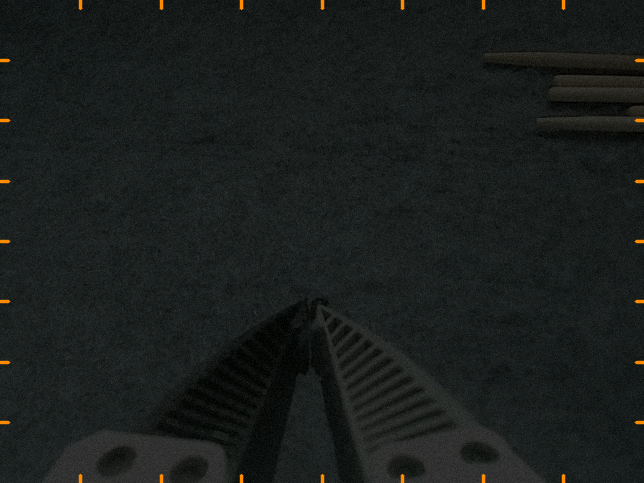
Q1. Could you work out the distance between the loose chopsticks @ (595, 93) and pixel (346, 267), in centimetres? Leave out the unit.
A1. 11.8

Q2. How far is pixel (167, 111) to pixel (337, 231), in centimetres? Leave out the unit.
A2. 11.3

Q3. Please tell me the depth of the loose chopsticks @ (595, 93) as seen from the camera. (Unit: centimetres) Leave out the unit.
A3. 17.8

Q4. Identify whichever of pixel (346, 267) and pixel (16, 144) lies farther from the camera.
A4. pixel (16, 144)

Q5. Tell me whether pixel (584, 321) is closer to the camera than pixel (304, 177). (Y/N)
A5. Y

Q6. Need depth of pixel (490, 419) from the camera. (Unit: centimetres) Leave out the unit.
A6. 14.6

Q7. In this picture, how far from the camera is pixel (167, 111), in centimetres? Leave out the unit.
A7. 22.8

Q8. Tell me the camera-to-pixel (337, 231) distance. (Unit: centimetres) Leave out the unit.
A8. 18.2

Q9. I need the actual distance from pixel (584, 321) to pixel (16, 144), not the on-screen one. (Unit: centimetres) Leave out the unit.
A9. 27.5

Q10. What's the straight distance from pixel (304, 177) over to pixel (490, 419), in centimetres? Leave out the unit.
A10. 11.6

